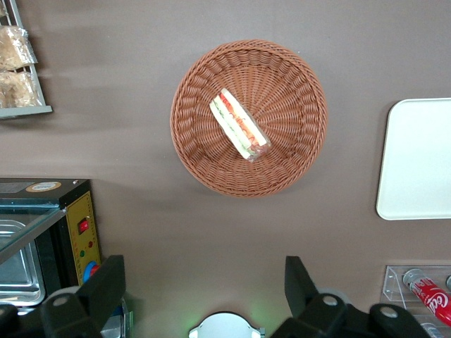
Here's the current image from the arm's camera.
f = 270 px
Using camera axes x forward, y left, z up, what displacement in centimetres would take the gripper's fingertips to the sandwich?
(30.8, -3.4, 13.5)

